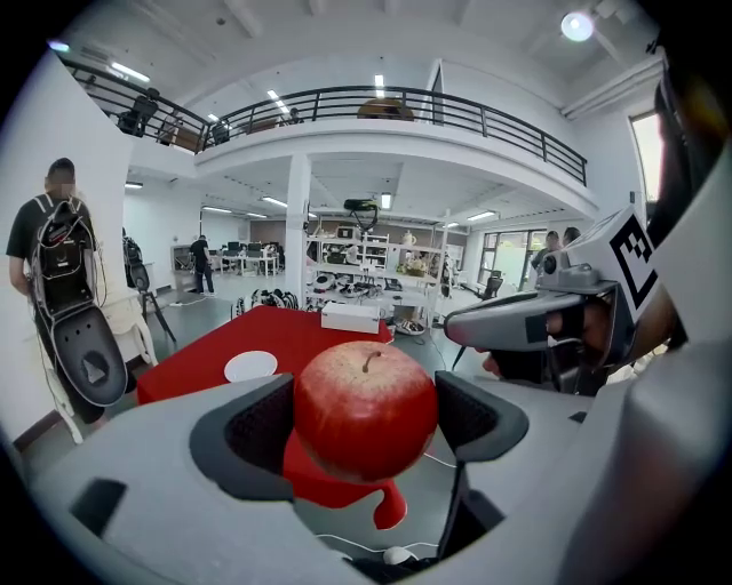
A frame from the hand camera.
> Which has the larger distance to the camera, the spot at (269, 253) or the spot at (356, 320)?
the spot at (269, 253)
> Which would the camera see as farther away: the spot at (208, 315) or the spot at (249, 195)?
the spot at (249, 195)
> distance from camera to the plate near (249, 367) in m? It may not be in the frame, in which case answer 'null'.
0.43 m
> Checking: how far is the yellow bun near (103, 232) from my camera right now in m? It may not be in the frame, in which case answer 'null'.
null
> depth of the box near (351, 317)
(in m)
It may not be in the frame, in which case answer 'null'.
0.71 m
